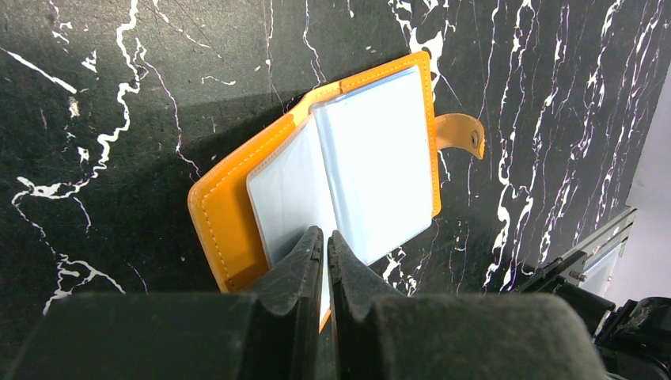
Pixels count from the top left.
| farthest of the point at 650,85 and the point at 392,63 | The point at 650,85 |
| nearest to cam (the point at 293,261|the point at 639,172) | The point at 293,261 |
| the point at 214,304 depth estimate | 3cm |
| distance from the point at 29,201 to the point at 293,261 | 9cm |
